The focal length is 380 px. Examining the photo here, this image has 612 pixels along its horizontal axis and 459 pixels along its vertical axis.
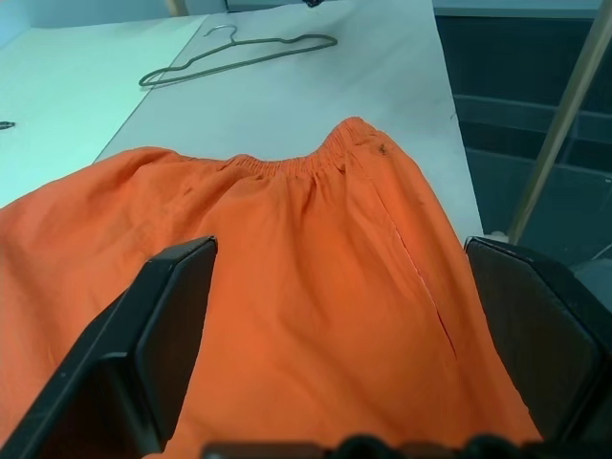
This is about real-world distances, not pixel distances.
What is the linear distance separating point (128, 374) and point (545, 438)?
0.08 metres

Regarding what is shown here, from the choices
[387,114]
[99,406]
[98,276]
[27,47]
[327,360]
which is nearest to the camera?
[99,406]

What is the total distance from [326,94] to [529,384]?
39.2 cm

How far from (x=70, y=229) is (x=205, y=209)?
122mm

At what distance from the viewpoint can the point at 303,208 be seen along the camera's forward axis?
27.2 cm

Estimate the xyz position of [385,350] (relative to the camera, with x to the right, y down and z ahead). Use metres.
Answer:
(0.044, 0.065, 0.199)

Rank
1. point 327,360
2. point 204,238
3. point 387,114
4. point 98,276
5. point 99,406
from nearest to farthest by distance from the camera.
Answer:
1. point 99,406
2. point 204,238
3. point 327,360
4. point 98,276
5. point 387,114

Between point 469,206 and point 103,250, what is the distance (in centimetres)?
26.8

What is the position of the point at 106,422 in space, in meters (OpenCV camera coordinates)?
(-0.032, 0.032, 0.061)

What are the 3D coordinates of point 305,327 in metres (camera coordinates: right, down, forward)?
(0.001, 0.054, 0.208)

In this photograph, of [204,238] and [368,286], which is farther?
[368,286]

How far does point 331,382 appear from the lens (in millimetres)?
187

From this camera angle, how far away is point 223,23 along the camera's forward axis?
621 mm

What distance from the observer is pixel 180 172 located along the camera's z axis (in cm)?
30.4

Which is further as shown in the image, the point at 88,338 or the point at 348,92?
the point at 348,92

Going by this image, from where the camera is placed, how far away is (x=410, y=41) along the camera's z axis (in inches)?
19.06

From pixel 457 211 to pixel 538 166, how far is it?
66.6 centimetres

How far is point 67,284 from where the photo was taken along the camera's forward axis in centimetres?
25.9

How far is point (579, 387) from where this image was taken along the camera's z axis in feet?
0.20

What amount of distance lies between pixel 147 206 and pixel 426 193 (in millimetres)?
199

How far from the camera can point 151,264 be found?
0.08 meters

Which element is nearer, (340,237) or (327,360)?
(327,360)

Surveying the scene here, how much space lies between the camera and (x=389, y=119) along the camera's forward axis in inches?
14.64
